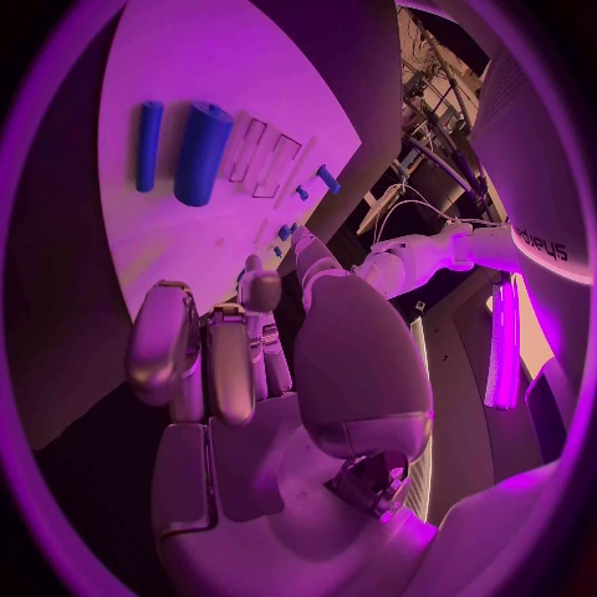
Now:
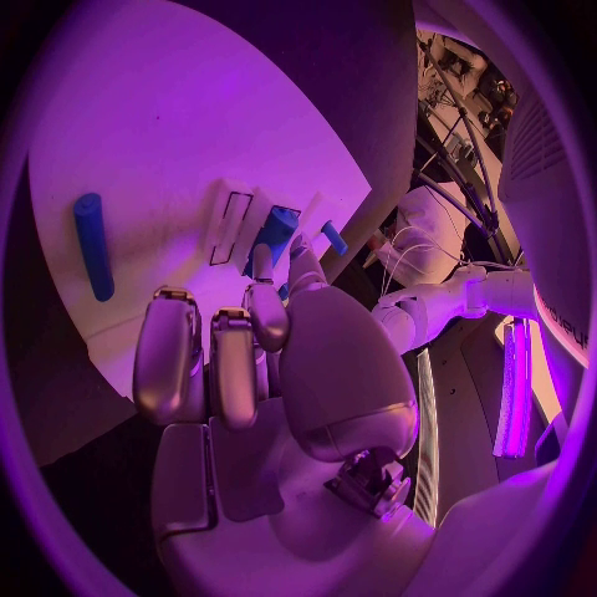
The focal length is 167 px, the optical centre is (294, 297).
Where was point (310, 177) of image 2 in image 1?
[308, 120]
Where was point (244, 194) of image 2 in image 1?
[261, 122]
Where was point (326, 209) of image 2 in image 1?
[321, 152]
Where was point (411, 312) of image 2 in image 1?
[400, 257]
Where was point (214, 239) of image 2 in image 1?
[235, 156]
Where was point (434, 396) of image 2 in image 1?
[427, 362]
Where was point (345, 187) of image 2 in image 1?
[337, 135]
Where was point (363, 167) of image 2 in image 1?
[353, 119]
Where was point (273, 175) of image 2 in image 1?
[281, 113]
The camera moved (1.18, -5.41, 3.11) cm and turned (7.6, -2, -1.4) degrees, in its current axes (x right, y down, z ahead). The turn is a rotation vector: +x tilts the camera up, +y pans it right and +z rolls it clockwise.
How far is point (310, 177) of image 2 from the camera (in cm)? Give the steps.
Match in image 1: (308, 120)
Lens distortion: too large to triangulate
Depth ≈ 14.6 cm
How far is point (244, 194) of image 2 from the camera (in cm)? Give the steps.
Match in image 1: (261, 122)
Lens distortion: too large to triangulate
Depth ≈ 9.8 cm
